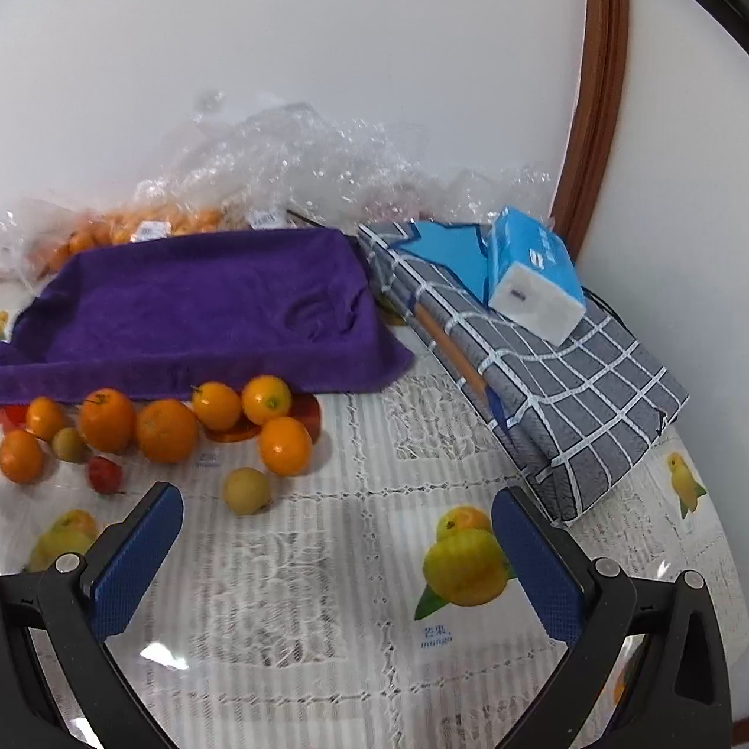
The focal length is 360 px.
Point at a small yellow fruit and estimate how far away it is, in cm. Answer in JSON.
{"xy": [245, 490], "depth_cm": 19.2}
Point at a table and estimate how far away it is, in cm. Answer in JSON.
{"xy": [330, 660], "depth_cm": 14.2}
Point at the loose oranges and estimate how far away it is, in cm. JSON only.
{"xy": [167, 429], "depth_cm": 20.2}
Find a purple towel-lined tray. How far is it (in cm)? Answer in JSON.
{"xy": [211, 311], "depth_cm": 32.1}
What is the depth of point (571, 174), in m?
0.44
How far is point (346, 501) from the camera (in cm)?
20.9
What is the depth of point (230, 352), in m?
0.24
